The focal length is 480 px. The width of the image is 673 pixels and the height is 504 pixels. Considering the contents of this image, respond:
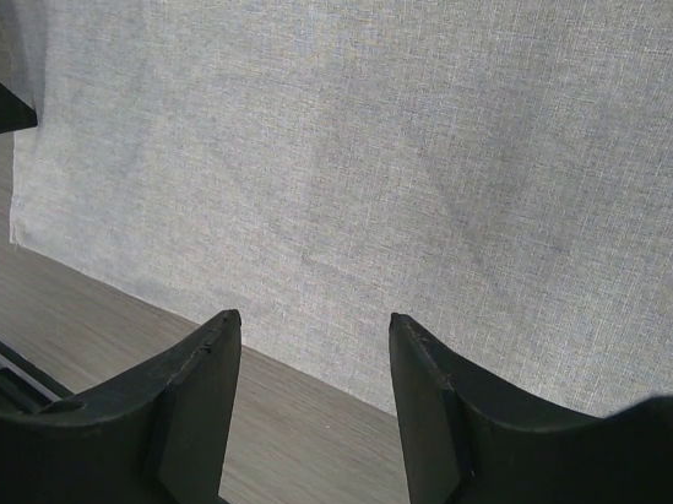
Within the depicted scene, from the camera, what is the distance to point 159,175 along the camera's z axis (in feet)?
1.08

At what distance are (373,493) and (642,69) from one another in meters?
0.26

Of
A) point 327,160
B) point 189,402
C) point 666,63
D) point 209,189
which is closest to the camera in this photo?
point 189,402

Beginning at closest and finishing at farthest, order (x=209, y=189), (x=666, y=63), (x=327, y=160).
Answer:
(x=666, y=63) < (x=327, y=160) < (x=209, y=189)

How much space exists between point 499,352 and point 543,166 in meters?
0.09

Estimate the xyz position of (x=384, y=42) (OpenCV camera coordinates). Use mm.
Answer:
(24, -106, 245)

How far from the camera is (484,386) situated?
0.09 metres

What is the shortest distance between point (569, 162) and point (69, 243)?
0.37 meters

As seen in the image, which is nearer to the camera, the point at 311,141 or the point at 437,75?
the point at 437,75

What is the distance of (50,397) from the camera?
43.9cm

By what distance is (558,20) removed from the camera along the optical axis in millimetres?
210

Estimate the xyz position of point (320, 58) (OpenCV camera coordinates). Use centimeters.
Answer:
(-0.9, -10.5, 26.2)

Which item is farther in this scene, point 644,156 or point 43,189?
point 43,189

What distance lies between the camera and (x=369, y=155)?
258mm

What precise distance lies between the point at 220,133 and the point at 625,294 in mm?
238

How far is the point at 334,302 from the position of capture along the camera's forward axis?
283 mm

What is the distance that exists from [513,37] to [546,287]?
11.6 centimetres

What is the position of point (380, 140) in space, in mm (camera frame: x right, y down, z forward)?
(23, -58, 254)

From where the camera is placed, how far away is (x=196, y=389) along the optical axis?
94 mm

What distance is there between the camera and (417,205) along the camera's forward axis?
25.1 centimetres

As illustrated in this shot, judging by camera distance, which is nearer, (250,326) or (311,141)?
(311,141)

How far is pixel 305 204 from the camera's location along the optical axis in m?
0.28

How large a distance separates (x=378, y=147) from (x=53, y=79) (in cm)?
27.5
